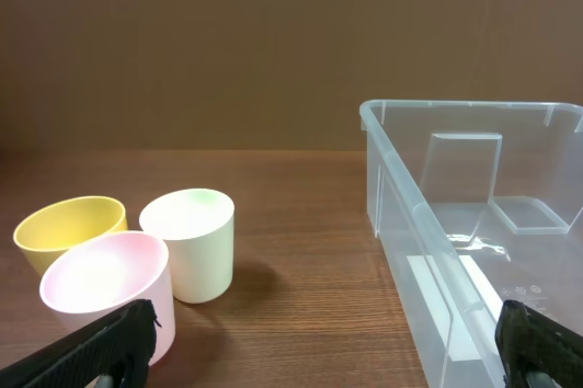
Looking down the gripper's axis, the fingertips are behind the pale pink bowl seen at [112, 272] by 14.7 cm.
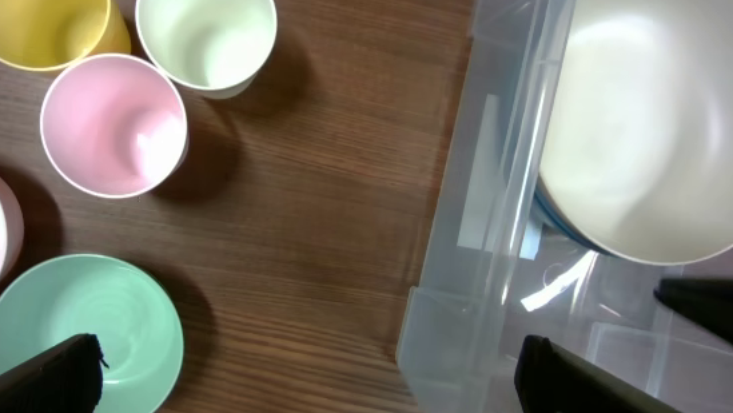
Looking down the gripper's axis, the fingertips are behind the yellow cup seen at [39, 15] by 23.2 cm.
